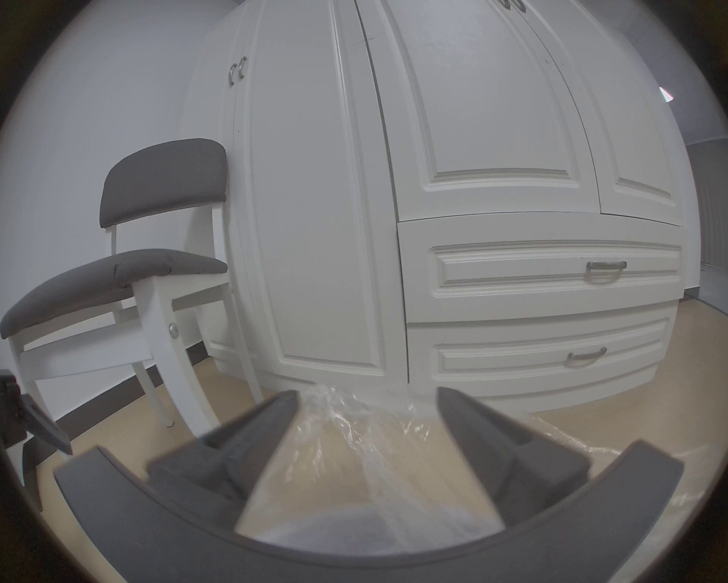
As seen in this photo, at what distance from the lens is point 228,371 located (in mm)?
657

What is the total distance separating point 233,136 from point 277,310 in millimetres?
494

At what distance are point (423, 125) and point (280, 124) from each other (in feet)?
1.037

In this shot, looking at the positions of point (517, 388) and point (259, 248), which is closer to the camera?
point (517, 388)

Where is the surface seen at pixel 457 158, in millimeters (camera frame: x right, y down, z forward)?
(155, -222, 271)

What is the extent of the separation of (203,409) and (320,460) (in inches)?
12.44

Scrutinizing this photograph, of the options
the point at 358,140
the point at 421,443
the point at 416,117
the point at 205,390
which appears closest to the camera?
the point at 416,117

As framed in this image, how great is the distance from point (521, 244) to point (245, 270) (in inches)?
23.86

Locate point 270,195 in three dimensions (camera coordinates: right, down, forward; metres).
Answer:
(-0.211, -0.218, 0.395)

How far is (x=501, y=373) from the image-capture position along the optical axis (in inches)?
13.10

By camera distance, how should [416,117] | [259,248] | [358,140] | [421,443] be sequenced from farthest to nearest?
[259,248]
[421,443]
[358,140]
[416,117]

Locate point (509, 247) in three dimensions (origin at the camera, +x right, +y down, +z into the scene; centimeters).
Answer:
(23.6, -7.2, 27.1)

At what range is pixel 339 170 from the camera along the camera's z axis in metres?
0.336

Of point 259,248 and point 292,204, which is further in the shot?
point 259,248

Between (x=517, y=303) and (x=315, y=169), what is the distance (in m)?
0.453

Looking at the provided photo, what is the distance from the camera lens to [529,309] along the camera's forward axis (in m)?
0.280

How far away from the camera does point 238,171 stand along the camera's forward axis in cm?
40.5

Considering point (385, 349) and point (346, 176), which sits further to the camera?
point (385, 349)

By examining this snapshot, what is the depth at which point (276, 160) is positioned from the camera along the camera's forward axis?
369mm

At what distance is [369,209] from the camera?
1.111 feet

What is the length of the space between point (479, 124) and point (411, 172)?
0.153 m

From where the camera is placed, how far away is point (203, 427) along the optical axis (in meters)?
0.140

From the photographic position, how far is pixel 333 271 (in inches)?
15.40
